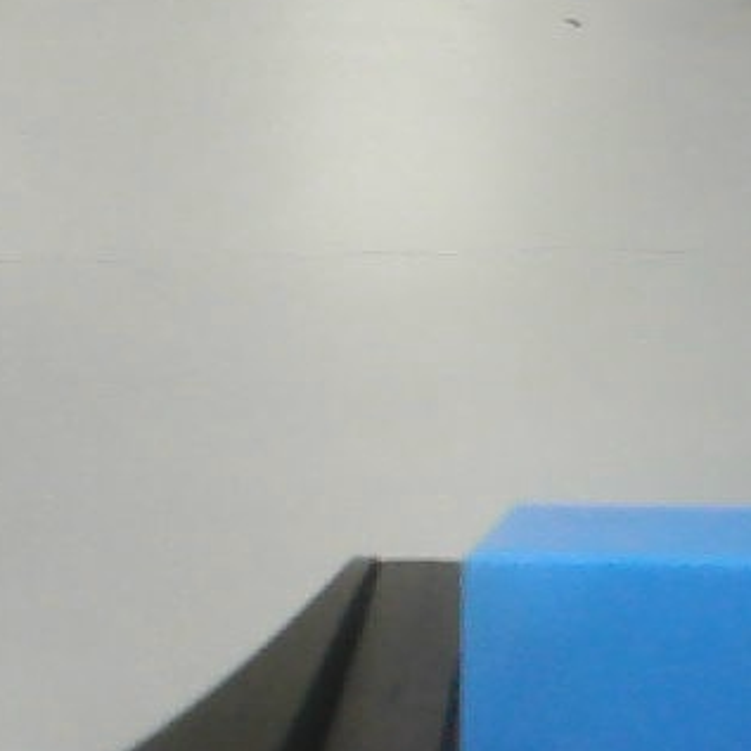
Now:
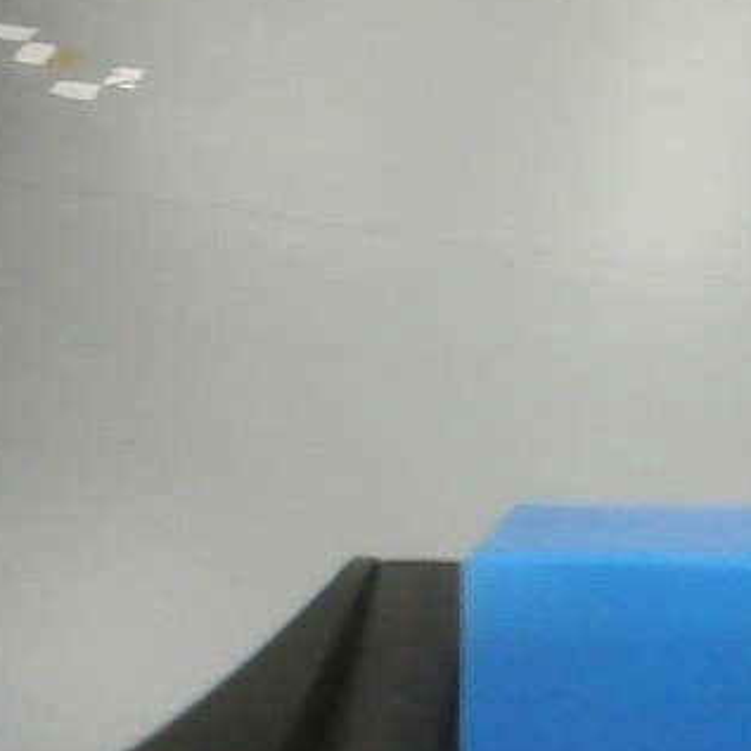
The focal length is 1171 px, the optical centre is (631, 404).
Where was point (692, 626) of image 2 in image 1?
moved
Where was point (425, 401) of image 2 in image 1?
[88, 439]
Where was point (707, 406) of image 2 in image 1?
[404, 388]
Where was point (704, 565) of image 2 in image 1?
moved
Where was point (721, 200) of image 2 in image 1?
[393, 171]
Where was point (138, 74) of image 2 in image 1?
out of view
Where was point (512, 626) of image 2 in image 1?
moved
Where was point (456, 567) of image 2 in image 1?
on the gripper
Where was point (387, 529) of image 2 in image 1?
[61, 587]
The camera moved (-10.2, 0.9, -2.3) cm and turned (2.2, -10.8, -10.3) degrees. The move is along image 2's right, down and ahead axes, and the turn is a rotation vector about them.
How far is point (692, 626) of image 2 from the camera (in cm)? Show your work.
Same point in image 1: it moved, so can't triangulate
Depth by eye ≈ 9.6 cm
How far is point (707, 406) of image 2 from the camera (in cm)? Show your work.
Same point in image 1: (404, 388)
Lens distortion: small
Without the rotation = (404, 388) rotated by (-2.2, 10.8, 10.3) degrees = (629, 413)
Disparity in x = 629 − 707 = -78 px
Pixels from centre = 629 − 631 = -2 px
Depth = (focal length × move right − pixels from centre × move ahead) / disparity = (1171 × (-10.2) − (-2) × (-2.3)) / (-78) = (-11944.2 − 4.6) / (-78) = -11948.8 / (-78) = 153.2 cm
